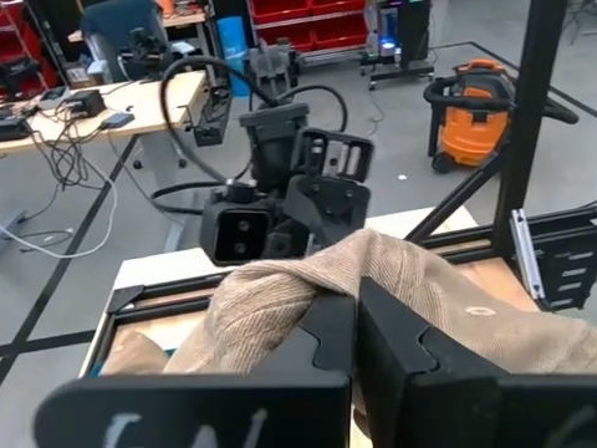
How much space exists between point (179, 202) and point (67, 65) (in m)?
2.940

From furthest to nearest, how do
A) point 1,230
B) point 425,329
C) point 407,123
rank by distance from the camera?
point 407,123
point 1,230
point 425,329

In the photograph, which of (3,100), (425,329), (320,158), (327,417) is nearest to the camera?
(327,417)

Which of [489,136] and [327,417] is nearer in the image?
[327,417]

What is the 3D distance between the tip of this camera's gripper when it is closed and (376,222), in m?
0.789

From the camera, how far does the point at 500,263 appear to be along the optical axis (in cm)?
73.5

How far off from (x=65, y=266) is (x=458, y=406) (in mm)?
2824

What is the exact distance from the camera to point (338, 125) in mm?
3525

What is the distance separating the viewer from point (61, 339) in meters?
1.997

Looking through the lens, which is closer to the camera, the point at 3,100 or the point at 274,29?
the point at 3,100

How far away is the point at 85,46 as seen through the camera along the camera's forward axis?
14.973 feet

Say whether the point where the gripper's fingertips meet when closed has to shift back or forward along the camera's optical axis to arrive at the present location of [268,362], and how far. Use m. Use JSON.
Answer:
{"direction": "back", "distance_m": 0.046}

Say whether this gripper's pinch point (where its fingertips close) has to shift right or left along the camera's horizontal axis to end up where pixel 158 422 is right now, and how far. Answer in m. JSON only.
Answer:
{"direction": "left", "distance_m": 0.027}

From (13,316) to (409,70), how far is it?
386.0cm

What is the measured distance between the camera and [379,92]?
13.163 ft

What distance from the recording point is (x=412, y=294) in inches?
4.95

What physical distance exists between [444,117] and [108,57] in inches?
91.87

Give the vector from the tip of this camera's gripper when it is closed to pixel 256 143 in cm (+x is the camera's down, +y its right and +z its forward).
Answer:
(-9.0, -5.1, 24.6)

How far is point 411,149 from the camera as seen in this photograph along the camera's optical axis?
2.986 m

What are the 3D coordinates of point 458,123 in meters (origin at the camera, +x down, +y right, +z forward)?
(-0.619, 0.988, 2.441)

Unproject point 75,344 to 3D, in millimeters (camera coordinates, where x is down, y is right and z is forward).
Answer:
(573, -1063, 1947)

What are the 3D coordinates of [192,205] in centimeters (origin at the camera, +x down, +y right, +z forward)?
(-12.3, -72.3, 278.3)

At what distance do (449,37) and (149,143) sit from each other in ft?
12.581

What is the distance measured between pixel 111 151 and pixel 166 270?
10.255 feet

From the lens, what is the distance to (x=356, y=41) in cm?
463.7

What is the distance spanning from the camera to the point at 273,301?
101 mm
